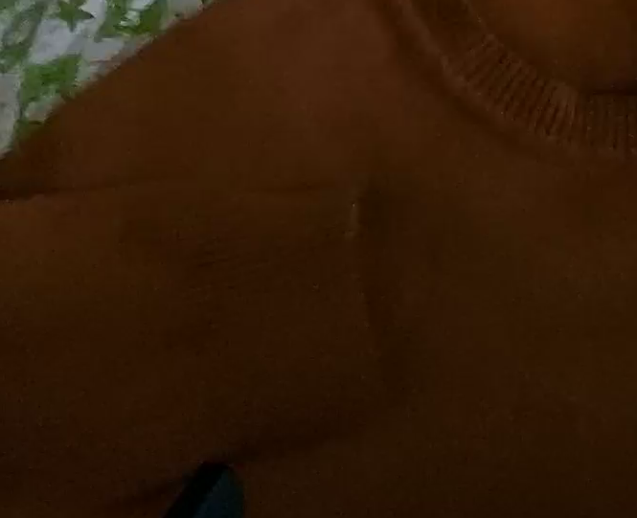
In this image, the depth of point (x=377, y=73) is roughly 8 inches.
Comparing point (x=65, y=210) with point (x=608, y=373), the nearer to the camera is point (x=608, y=373).
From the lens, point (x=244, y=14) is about 9 inches away.
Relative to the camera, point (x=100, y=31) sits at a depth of 11 inches.
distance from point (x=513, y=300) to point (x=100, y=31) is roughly 9 inches
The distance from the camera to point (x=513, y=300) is 7 inches.
